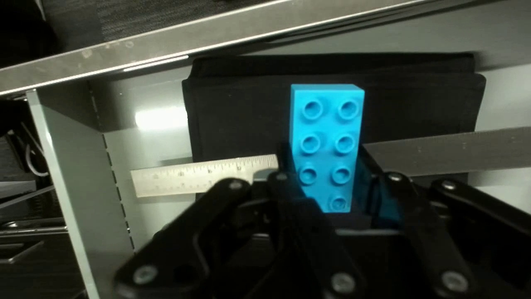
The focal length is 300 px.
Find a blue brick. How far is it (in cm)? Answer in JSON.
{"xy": [325, 135], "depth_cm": 15.7}
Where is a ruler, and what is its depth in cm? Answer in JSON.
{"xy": [203, 175], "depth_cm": 24.3}
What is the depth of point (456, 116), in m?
0.23
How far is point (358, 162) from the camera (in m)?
0.16
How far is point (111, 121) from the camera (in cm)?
30.3
